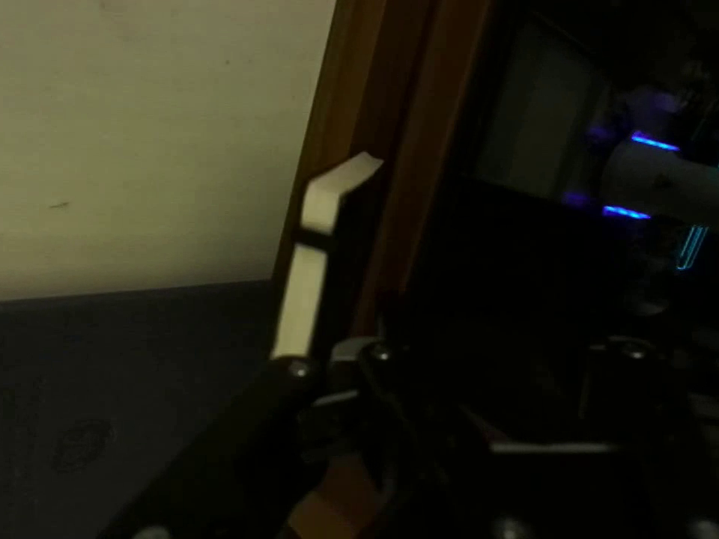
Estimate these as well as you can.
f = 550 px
Along the viewing direction, how far away is the spot at (167, 248), in centimeters? 25.4cm
Please estimate how far the spot at (325, 120) lies from the spot at (5, 431). Measure in centimeters. 19.5cm
For this image, determine the depth of the spot at (5, 431). Measure in centimeters. 22.6cm
From where the camera is, is the spot at (88, 88) the more distant one compared to the spot at (260, 175)? No
